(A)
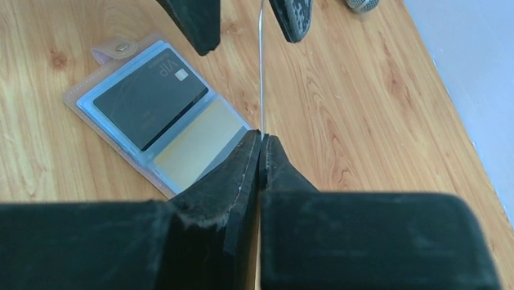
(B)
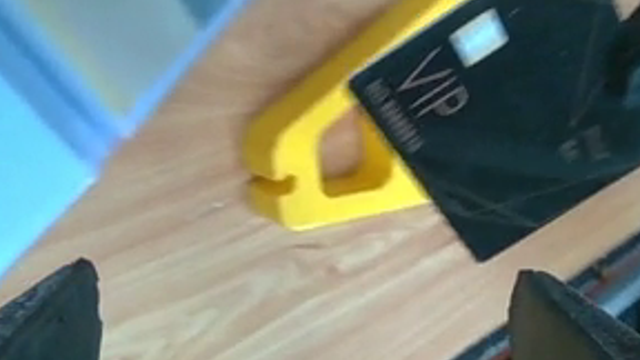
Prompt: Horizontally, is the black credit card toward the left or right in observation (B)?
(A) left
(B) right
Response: (B) right

